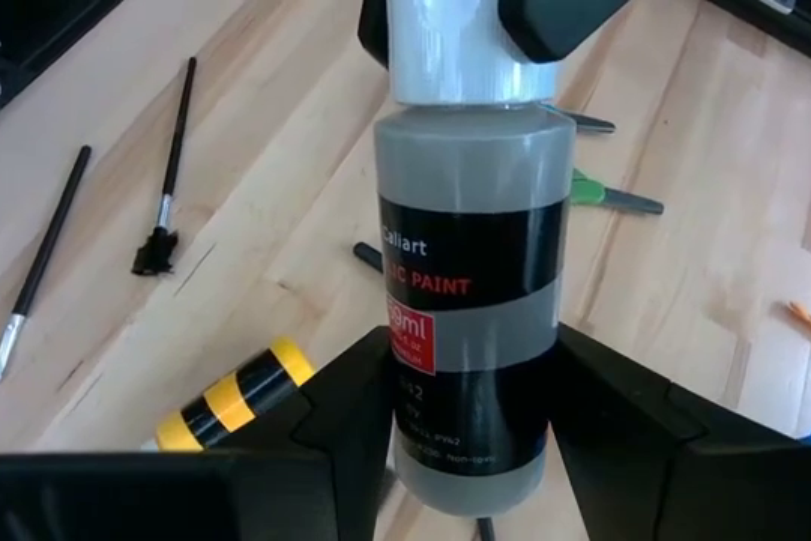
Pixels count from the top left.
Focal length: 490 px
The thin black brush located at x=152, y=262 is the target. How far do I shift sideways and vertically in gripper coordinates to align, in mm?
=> Left by 167 mm, down by 38 mm.
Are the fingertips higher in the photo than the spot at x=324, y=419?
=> Yes.
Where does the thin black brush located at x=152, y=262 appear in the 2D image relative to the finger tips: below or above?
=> Above.
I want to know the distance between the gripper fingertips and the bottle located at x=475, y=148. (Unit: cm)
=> About 5.3 cm.
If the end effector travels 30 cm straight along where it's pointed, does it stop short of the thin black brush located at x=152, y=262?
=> No.
